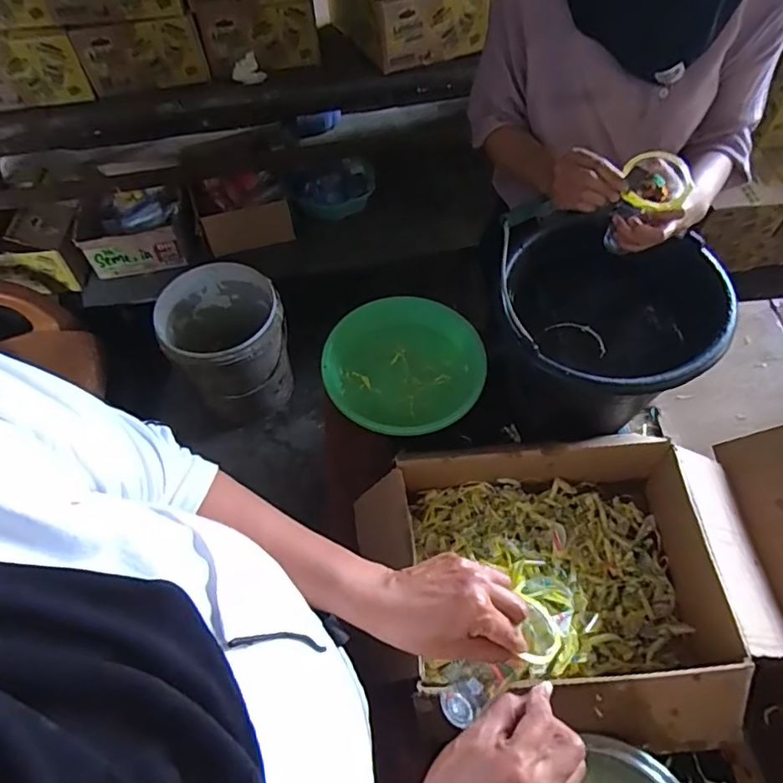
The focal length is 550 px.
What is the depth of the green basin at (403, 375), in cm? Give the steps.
Opposite edges: (320, 366), (488, 366)
Physical span ≈ 25.2 cm
Apparent span = 488 - 320 = 168 px
Depth = focal length * physical span / apparent span = 550 * 25.2 / 168 = 82.5 cm
